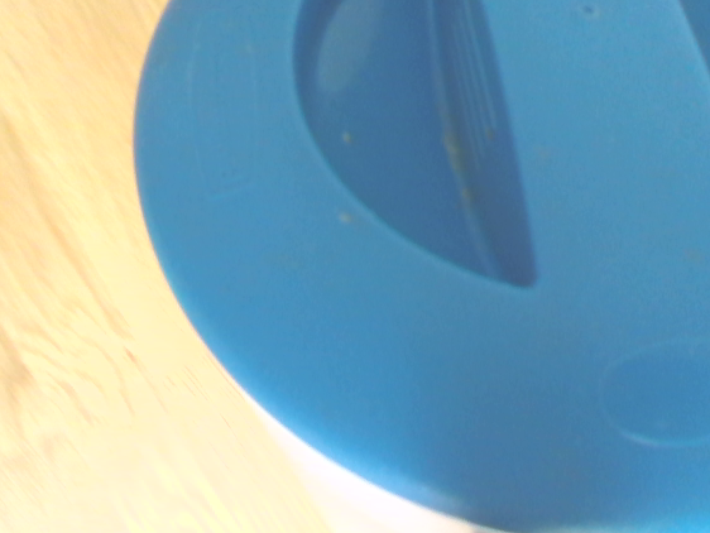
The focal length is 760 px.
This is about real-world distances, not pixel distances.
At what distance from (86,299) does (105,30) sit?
0.132 m

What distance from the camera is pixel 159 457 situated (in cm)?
41.0

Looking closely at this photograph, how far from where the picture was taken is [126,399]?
401 millimetres

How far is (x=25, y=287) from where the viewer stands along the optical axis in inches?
14.95

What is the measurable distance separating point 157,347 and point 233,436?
6.4 centimetres

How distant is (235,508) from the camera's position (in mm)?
422

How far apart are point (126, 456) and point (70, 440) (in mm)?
30

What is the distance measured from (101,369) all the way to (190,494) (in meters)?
0.084

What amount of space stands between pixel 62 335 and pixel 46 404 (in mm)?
37

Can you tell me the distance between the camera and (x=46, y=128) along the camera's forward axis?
370 millimetres

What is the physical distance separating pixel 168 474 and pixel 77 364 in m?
0.077

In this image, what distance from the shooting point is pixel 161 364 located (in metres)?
0.401

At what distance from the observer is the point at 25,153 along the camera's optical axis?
0.370 metres

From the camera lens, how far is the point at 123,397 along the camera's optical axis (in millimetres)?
400

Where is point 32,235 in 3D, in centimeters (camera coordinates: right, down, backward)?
(-15.8, -1.5, -37.6)

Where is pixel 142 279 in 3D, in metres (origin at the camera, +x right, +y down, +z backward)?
(-0.109, 0.007, -0.391)

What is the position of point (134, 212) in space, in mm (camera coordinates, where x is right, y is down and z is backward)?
(-111, -27, -385)

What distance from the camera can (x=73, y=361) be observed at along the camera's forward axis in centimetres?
39.1
